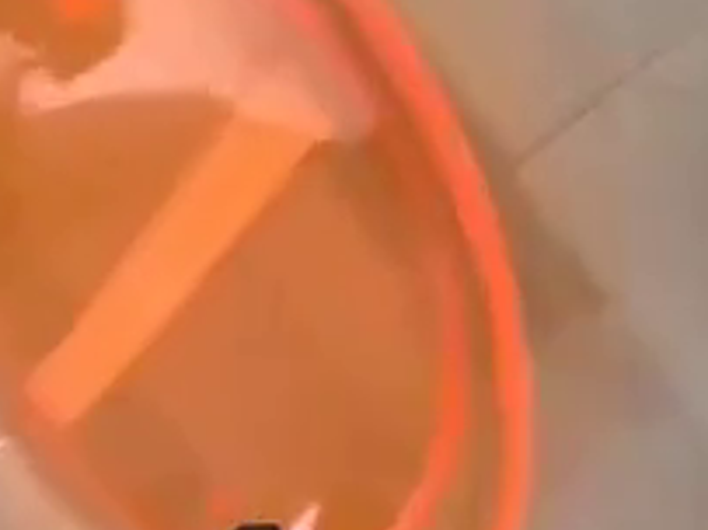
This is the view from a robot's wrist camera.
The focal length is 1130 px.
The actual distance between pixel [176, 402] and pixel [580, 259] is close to 0.092 m.
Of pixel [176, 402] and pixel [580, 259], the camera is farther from pixel [176, 402].
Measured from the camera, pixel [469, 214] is 0.156 m away.
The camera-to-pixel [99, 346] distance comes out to 0.218 m.
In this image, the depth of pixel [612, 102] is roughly 0.138 m.
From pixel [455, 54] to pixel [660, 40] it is 0.028 m.
